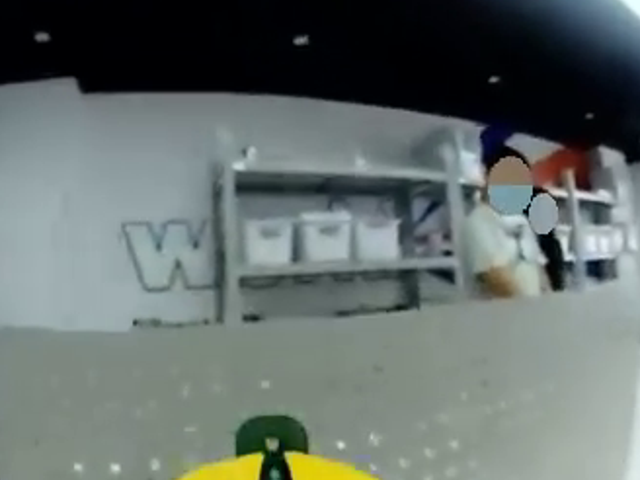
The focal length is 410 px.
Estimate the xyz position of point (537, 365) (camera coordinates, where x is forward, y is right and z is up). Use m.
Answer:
(0.342, 0.209, -0.114)

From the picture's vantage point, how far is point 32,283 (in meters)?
2.090

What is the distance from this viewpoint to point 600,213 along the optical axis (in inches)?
143.01

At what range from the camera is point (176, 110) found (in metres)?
2.712

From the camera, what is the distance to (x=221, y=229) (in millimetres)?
2723

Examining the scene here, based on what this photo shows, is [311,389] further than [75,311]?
No

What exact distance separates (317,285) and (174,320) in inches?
39.68

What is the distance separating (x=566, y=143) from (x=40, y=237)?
17.164ft

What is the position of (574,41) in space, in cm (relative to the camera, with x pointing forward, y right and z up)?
(262.0, 210.7, 160.0)

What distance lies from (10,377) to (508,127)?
4455 mm

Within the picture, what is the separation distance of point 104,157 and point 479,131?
11.059 feet

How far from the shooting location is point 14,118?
2155 mm

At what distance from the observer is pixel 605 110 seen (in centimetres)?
356.1

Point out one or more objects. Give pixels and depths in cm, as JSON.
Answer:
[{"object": "small green-tipped hook", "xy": [270, 438], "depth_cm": 11.8}]

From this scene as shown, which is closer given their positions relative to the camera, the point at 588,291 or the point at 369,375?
the point at 369,375

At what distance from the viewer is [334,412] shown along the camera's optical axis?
0.266 metres

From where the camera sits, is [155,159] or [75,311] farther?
[155,159]

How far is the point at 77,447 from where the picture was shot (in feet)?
0.669
